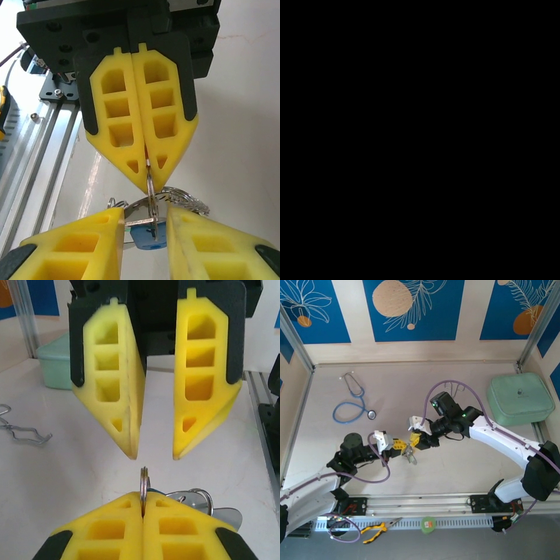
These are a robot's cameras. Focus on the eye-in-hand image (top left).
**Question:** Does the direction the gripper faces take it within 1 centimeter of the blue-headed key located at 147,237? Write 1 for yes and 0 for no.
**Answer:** 0

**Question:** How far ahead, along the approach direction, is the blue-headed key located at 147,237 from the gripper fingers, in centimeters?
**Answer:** 1.5

